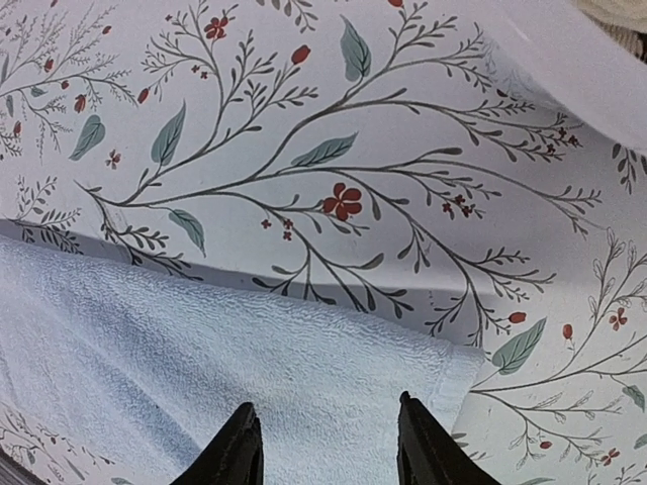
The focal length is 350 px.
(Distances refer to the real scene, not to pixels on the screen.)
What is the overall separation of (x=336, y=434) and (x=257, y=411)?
0.04 metres

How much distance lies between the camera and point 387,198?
0.457 feet

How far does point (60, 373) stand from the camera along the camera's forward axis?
0.19 m

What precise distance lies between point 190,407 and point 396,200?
0.14m

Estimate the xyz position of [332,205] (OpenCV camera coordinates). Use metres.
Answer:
(0.003, -0.014, 0.143)

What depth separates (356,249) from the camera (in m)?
0.14

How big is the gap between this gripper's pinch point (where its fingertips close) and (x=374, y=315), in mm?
60

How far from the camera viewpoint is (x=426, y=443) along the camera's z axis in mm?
67

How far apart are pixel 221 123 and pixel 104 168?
7.6cm

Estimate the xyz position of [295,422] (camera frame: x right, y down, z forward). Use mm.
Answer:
(-15, 91, 155)

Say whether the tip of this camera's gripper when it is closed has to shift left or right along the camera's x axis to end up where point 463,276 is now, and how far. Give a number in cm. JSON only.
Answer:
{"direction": "right", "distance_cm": 5.7}

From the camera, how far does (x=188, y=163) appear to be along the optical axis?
15.1 centimetres

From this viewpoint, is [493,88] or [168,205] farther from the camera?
[168,205]

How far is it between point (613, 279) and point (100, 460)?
366mm

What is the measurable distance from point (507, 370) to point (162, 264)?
0.581ft

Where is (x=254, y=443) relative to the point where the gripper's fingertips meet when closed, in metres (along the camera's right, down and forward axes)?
(-0.022, 0.006, -0.007)

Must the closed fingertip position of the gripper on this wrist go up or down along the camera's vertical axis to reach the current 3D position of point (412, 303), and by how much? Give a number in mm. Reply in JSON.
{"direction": "up", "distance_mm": 25}

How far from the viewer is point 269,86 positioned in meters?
0.14

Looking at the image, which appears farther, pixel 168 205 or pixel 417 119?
pixel 168 205

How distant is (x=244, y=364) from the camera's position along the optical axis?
0.15 meters

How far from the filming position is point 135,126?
15.3 centimetres

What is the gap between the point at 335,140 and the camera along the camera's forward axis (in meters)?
0.14

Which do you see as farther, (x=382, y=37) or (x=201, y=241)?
(x=201, y=241)

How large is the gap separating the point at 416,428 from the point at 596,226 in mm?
126

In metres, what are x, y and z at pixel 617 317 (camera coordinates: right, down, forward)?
(0.147, 0.039, 0.127)
